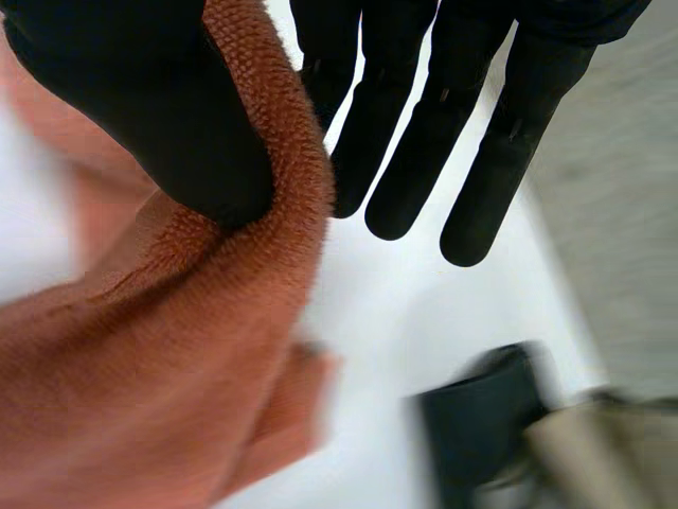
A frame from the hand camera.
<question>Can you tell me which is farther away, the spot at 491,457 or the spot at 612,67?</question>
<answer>spot at 612,67</answer>
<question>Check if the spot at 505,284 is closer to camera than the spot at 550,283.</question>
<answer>yep</answer>
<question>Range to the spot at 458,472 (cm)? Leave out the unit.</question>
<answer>28.2</answer>
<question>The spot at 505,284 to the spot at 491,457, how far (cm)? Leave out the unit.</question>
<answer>25.2</answer>
